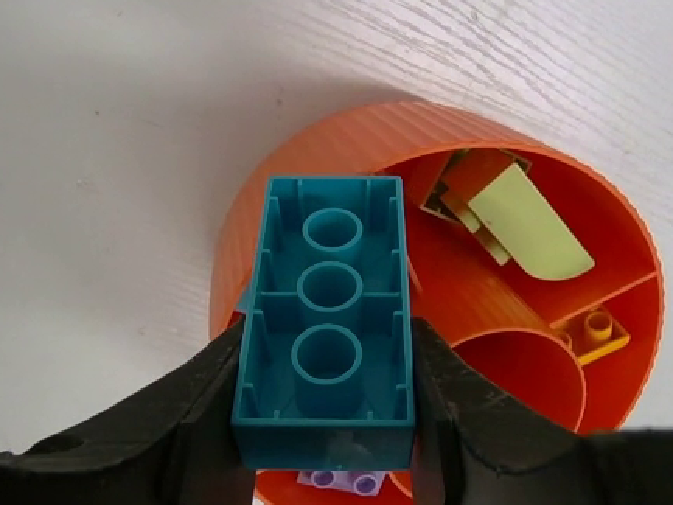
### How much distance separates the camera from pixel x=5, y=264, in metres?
Approximately 0.246 m.

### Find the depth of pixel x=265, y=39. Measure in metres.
I'd say 0.231 m.

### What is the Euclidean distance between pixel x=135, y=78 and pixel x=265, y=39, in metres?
The distance is about 0.050 m.

